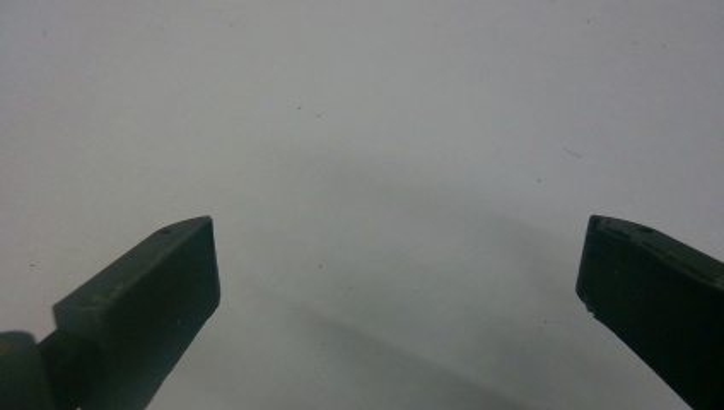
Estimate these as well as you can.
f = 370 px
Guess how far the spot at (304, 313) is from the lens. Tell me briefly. The z-distance from the camera to the spot at (304, 313) is 13.0 cm.
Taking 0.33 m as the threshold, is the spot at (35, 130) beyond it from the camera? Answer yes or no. no
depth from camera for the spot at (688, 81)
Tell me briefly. The estimated depth of the spot at (688, 81) from the camera is 16.8 cm.
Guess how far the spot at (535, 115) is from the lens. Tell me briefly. In camera coordinates, the spot at (535, 115) has a depth of 16.5 cm.
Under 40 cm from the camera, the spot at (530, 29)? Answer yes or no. yes
